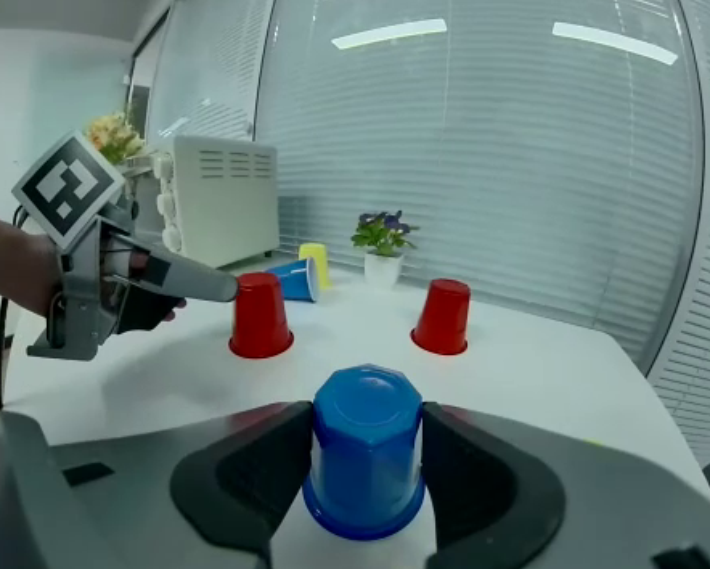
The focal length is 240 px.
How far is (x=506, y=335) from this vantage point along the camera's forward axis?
0.313m

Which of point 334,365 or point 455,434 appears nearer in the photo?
point 455,434

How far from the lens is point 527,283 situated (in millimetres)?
405

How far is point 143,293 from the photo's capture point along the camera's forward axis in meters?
0.181

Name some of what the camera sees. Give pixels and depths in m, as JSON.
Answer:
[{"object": "upside-down blue cup", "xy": [368, 434], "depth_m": 0.083}]

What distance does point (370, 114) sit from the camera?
0.475 meters

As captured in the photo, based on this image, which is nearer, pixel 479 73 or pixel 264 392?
pixel 264 392

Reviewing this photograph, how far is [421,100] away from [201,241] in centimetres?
51.7

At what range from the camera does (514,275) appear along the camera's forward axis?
41.4 cm

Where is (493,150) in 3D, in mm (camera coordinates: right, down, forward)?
(257, -252, 378)

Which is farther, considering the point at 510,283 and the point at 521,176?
the point at 510,283

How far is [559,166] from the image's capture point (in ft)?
1.064

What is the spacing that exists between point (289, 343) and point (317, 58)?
2.270 feet

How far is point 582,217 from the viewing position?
0.325 metres

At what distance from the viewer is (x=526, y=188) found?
1.203 feet

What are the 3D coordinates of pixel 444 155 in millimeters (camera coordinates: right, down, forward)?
(174, -256, 426)

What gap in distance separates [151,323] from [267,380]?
0.127 m
